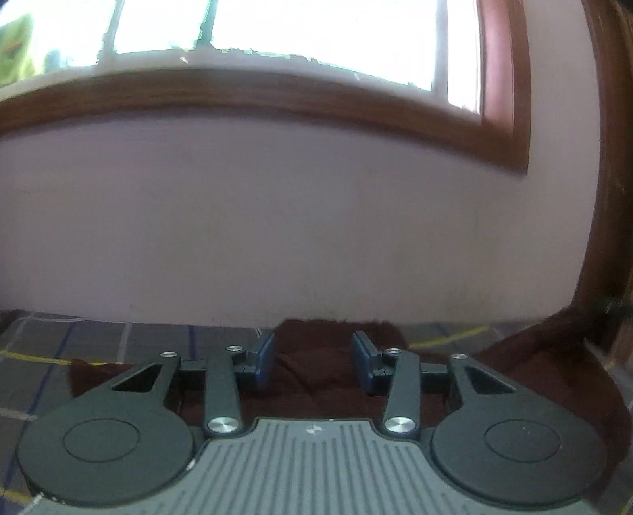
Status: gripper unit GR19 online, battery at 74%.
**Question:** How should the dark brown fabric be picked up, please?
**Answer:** Pinch a loose fold and lift gently.

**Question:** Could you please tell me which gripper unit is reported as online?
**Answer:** The gripper unit reported as online is GR19.

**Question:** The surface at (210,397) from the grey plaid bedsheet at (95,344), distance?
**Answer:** 0.403 meters

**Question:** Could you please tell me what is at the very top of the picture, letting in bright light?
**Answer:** It is a window with a brown frame.

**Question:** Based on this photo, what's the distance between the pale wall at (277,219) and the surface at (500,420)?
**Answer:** 0.395 meters

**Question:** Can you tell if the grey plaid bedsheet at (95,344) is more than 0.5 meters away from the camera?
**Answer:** No

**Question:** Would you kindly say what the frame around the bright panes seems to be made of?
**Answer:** It seems to be made of wood.

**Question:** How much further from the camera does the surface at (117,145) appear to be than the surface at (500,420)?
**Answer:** 0.280 meters

